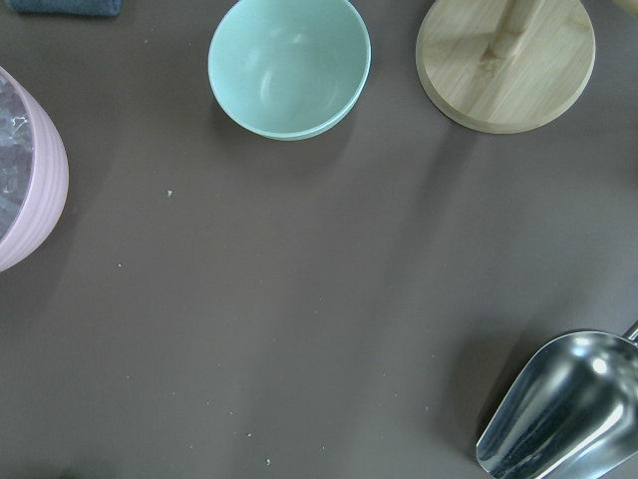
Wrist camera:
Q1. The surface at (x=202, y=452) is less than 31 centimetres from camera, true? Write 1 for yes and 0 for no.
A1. 0

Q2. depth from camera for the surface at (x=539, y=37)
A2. 39.4 centimetres

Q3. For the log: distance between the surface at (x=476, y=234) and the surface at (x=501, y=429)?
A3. 15.5 centimetres

